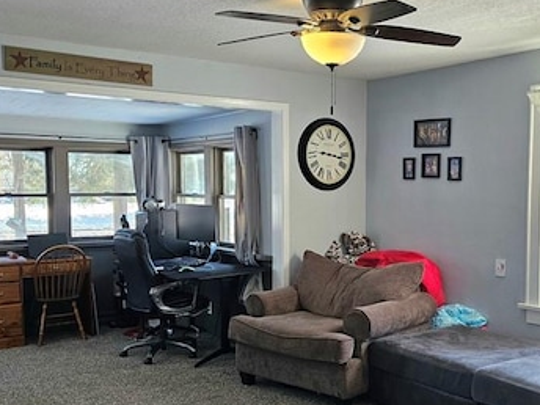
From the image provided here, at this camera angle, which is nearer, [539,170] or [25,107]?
[539,170]

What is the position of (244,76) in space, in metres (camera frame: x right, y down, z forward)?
(-0.19, -0.96, 5.06)

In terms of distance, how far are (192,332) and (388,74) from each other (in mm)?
2987

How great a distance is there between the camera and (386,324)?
4.18 m

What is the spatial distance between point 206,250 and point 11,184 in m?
2.21

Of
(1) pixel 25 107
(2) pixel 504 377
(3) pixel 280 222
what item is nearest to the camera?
(2) pixel 504 377

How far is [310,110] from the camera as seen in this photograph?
5357 mm

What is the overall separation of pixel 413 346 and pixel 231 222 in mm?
3104

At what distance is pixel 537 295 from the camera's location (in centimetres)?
419

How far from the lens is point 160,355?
5598mm

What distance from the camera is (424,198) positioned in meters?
5.07

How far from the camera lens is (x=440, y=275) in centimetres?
492

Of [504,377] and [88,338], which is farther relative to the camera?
[88,338]

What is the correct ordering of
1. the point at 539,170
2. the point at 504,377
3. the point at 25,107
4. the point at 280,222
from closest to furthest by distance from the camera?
the point at 504,377, the point at 539,170, the point at 280,222, the point at 25,107

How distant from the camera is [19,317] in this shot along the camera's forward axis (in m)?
6.23

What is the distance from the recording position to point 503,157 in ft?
14.6

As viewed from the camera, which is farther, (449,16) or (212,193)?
(212,193)

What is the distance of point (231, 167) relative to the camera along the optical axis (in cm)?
671

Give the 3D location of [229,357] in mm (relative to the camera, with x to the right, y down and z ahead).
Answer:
(-328, 1292, 5428)

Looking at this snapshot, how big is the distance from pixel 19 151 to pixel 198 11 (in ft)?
14.0

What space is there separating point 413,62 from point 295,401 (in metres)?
2.53

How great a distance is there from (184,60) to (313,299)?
1.98 metres

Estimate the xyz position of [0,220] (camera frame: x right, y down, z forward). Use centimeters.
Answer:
(-276, 20, 705)
